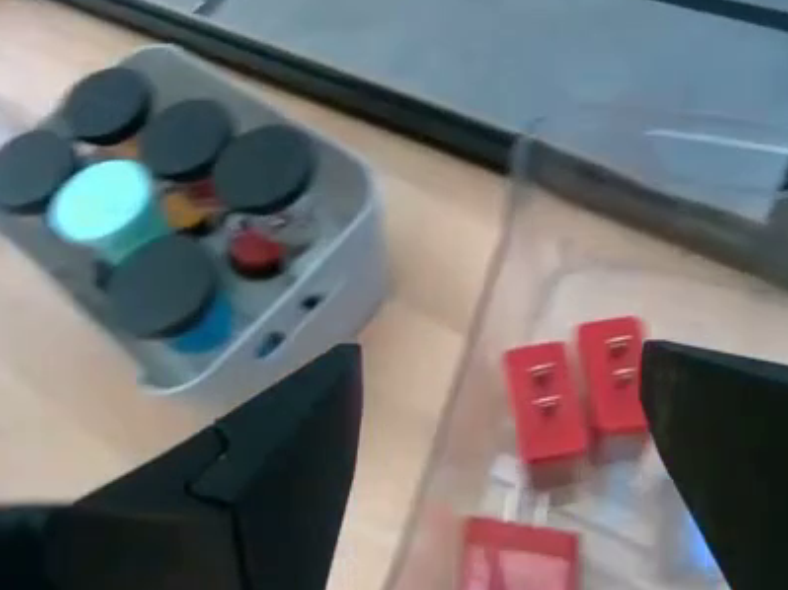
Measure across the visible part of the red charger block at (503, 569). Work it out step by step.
Physical size ~ 4.7 cm
Edge pixels: (461, 569), (579, 569)
Size in the image = 579 - 461 = 118 px
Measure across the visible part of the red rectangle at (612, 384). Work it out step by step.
Physical size ~ 4.7 cm
Edge pixels: (609, 319), (615, 433)
Size in the image = sqrt((615 - 609)**2 + (433 - 319)**2) = 114 px
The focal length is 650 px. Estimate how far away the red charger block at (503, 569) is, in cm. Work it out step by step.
Depth = focal length * physical size / size in the image = 650 * 4.7 / 118 = 25.9 cm
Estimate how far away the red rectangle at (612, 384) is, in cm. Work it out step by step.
Depth = focal length * physical size / size in the image = 650 * 4.7 / 114 = 26.8 cm
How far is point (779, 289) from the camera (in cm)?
32.6
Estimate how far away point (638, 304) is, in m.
0.332
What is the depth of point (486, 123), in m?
0.382
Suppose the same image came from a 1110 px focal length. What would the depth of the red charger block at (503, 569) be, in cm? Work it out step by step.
Depth = focal length * physical size / size in the image = 1110 * 4.7 / 118 = 44.2 cm
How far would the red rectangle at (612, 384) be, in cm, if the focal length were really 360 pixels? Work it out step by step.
Depth = focal length * physical size / size in the image = 360 * 4.7 / 114 = 14.8 cm
